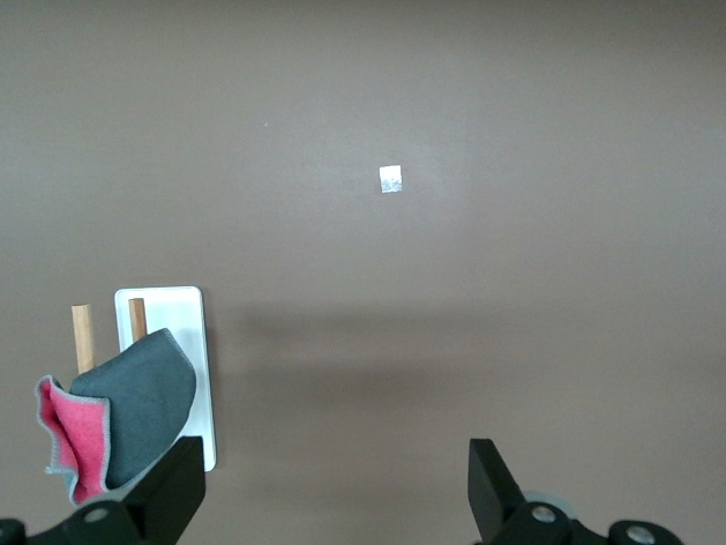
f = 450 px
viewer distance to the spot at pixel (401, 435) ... 56.6 centimetres.
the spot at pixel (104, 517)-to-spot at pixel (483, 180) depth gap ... 43.2 centimetres.
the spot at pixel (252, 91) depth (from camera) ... 53.0 centimetres.
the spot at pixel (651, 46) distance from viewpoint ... 51.5 centimetres.
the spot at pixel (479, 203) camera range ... 53.7 centimetres.
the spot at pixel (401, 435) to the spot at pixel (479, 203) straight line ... 30.6 centimetres.
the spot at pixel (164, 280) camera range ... 55.4 centimetres.
